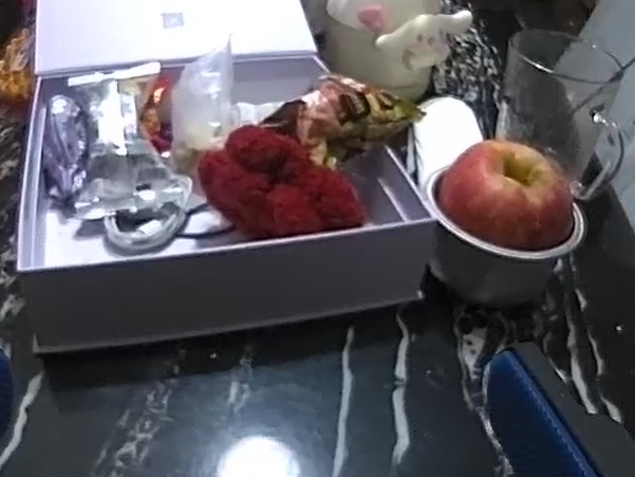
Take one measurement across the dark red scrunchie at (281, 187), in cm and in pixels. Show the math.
True size ≈ 6.0 cm
Edges: (239, 232), (313, 158)
Size in pixels = sqrt((313 - 239)^2 + (232 - 158)^2) = 105 px
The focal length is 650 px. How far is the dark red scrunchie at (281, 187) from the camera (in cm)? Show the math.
Distance = focal length * true size / size in pixels = 650 * 6.0 / 105 = 37.1 cm
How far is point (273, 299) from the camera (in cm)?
33.9
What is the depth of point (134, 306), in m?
0.319
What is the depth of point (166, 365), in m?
0.324
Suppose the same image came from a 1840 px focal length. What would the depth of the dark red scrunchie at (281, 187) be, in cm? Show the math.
Distance = focal length * true size / size in pixels = 1840 * 6.0 / 105 = 105.1 cm
